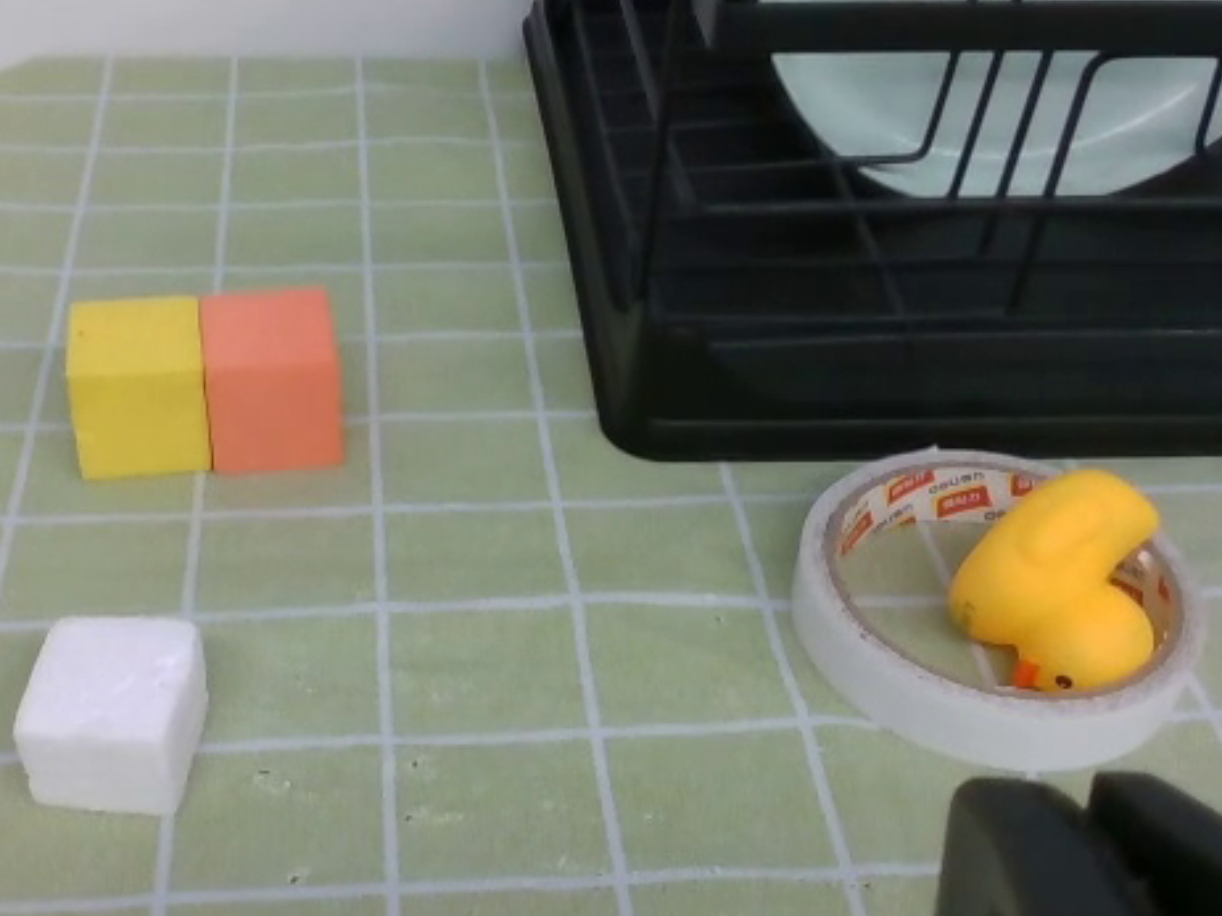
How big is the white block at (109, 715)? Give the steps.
True span: about 4.3 cm
Endpoints: (104, 808), (116, 619)
Span in the image = sqrt((116 - 104)^2 + (808 - 619)^2) = 189 px
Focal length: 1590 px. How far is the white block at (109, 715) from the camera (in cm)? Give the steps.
Distance from the camera = focal length * true span / span in the image = 1590 * 4.3 / 189 = 36.2 cm
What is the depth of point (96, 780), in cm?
35.7
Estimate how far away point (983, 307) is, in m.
0.474
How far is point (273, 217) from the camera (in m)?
0.577
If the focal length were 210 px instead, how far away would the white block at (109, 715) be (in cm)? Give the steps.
Distance from the camera = focal length * true span / span in the image = 210 * 4.3 / 189 = 4.8 cm
